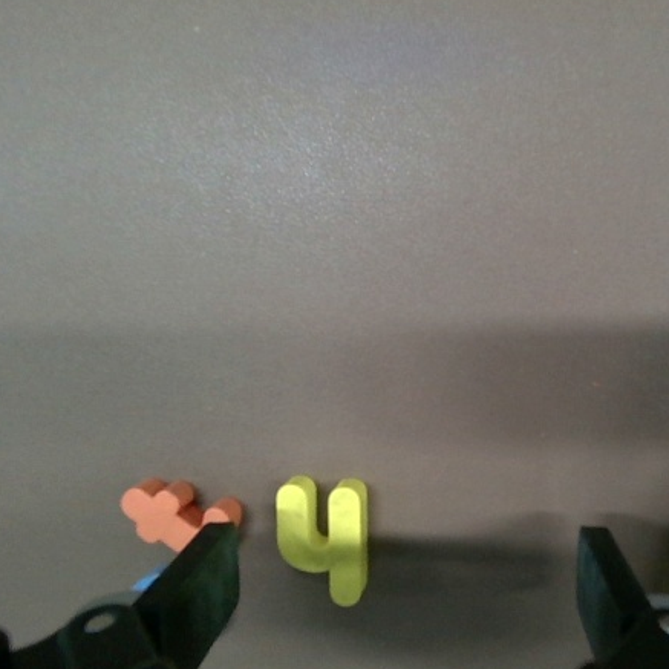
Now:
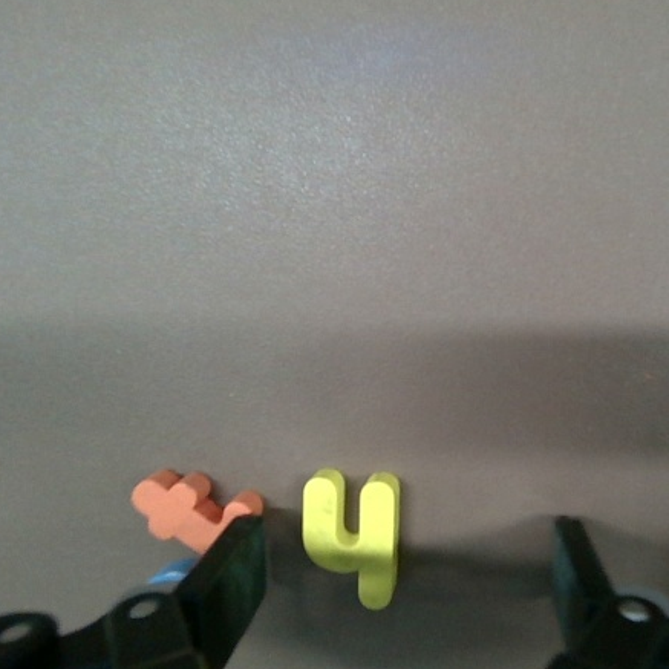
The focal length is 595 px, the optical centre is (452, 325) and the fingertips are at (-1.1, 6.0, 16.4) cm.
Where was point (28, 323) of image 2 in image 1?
[21, 345]
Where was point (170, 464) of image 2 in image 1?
[156, 474]
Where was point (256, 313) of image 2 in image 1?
[230, 332]
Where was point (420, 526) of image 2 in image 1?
[390, 526]
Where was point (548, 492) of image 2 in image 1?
[516, 488]
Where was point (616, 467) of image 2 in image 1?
[578, 461]
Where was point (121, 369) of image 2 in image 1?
[109, 387]
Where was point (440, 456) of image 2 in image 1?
[406, 461]
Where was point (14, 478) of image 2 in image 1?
[14, 488]
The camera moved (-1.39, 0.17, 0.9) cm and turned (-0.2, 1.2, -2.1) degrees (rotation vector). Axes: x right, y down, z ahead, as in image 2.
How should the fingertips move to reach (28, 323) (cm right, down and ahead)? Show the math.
In image 1: (21, 345)
Lens distortion: small
Without the rotation = (21, 345) rotated by (0.2, -1.2, 2.1) degrees = (1, 327)
Shift in x = 1 - 28 = -27 px
Pixels from centre = 1 - 452 = -451 px
Depth = (focal length · move right - pixels from centre · move ahead) / shift = (595 · (-1.39) - (-451) · 0.9) / (-27) = (-827.05 - (-405.9)) / (-27) = -421.15 / (-27) = 15.6 cm
Right of the camera ≈ -11.3 cm
Down from the camera ≈ 0.0 cm
From the fingertips = (right, down, depth) - fingertips = (-11.3, 0.0, 15.6) - (-1.1, 6.0, 16.4) = (-10.2, -6.0, -0.8) cm
Would the fingertips close on that exact spot? no
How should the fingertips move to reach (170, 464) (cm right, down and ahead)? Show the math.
In image 1: (156, 474)
Lens distortion: small
Without the rotation = (156, 474) rotated by (0.2, -1.2, 2.1) degrees = (135, 462)
Shift in x = 135 - 170 = -35 px
Pixels from centre = 135 - 452 = -317 px
Depth = (focal length · move right - pixels from centre · move ahead) / shift = (595 · (-1.39) - (-317) · 0.9) / (-35) = (-827.05 - (-285.3)) / (-35) = -541.75 / (-35) = 15.5 cm
Right of the camera = (x - centre x) · depth / focal length = (170 - 452) · 15.5 / 595 = -7.3 cm
Down from the camera = (y - centre y) · depth / focal length = (464 - 325) · 15.5 / 595 = 3.6 cm
From the fingertips = (right, down, depth) - fingertips = (-7.3, 3.6, 15.5) - (-1.1, 6.0, 16.4) = (-6.2, -2.4, -0.9) cm
Would the fingertips close on that exact spot? no
